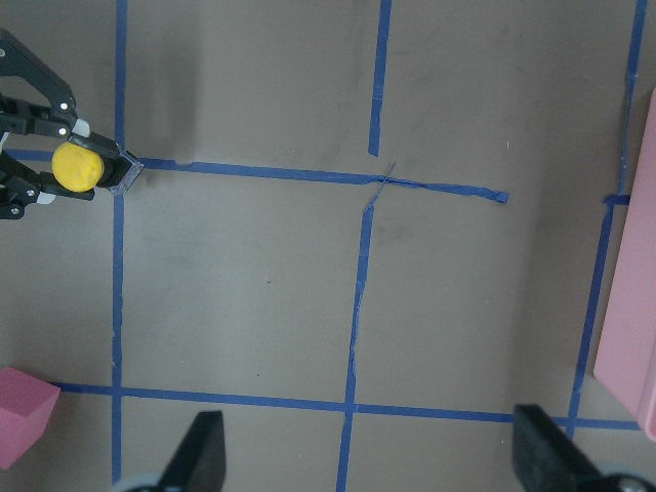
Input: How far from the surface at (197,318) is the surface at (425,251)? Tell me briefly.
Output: About 239mm apart.
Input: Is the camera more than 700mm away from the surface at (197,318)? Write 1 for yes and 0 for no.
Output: 0
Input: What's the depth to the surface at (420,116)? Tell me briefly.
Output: The camera is 450mm from the surface at (420,116).
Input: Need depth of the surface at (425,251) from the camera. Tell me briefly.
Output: Close to 472mm.
